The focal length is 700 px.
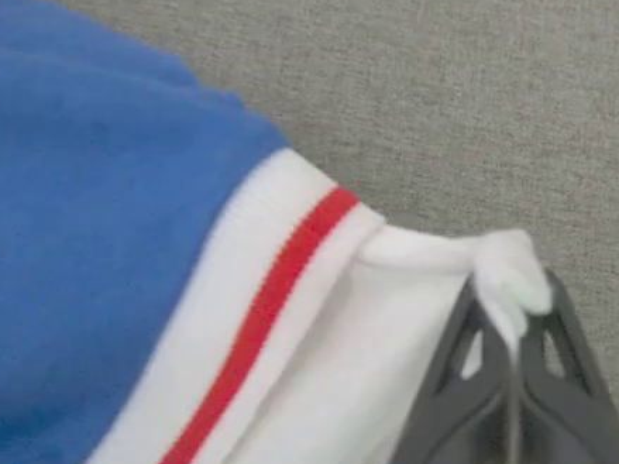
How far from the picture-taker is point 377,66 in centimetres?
22.1

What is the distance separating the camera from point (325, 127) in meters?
0.21

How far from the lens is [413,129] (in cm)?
21.2

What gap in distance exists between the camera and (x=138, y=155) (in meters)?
0.16

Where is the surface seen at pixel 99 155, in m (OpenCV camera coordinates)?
(-0.041, -0.016, 0.158)

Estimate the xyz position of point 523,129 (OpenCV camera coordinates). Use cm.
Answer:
(6.6, -3.3, 21.4)

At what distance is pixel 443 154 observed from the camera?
0.21 m

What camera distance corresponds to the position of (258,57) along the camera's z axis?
220 mm

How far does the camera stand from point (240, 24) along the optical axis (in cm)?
22.6

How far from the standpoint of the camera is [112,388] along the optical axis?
0.14 meters

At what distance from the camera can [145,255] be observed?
0.15 metres

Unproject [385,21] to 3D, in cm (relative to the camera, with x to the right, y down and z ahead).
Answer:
(2.4, -6.9, 23.0)

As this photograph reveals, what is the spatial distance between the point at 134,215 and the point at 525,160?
115 mm
